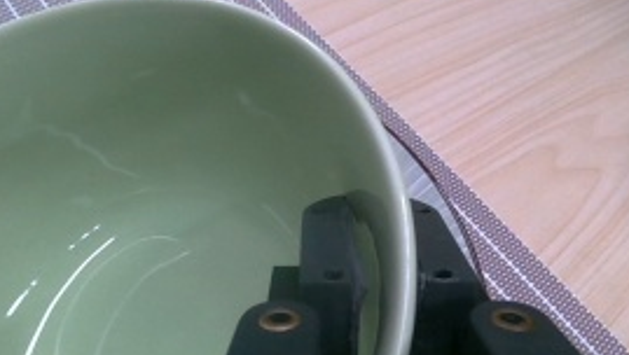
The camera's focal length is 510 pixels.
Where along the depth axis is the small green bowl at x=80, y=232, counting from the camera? 15.7 cm from the camera.
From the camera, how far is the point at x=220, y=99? It's roughly 14.1 cm from the lens.
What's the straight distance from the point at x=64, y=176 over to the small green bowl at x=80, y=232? Around 2.1 cm.
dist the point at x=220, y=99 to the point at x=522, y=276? My estimate is 13.4 cm.
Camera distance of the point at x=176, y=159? Close to 15.8 cm.
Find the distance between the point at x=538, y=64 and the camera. 27.4 cm, roughly.
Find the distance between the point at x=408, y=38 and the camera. Its depth is about 26.4 cm.
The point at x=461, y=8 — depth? The depth is 28.8 cm.
